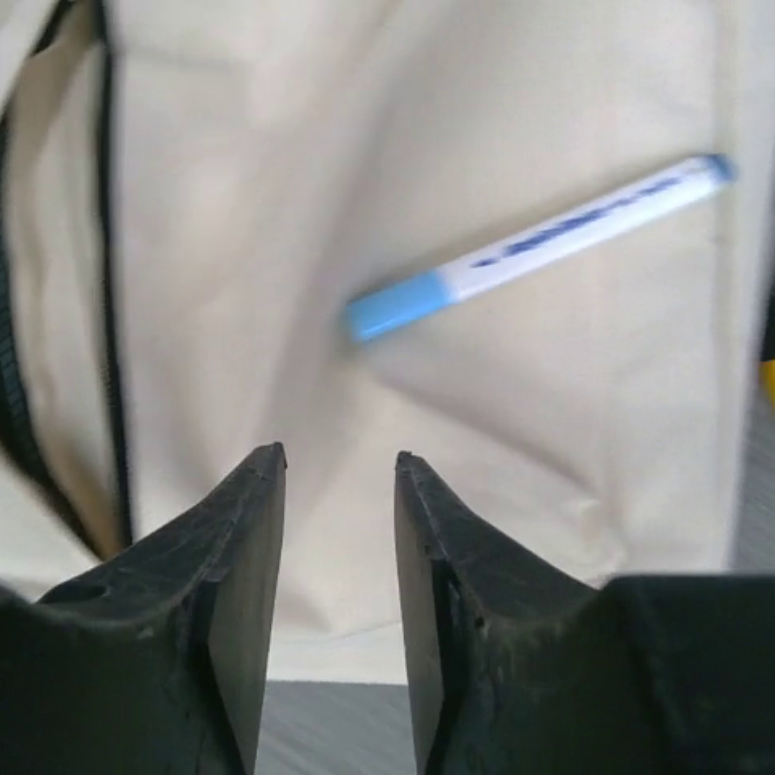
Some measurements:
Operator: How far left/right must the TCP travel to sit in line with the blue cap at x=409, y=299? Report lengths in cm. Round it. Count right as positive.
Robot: +2
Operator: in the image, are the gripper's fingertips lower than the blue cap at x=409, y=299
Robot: yes
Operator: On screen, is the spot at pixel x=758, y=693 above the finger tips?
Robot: no
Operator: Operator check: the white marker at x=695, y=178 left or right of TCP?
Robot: right
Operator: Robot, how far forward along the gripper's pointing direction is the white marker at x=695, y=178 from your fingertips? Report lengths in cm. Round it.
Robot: 10
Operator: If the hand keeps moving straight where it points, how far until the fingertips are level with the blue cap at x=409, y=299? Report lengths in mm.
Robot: 73
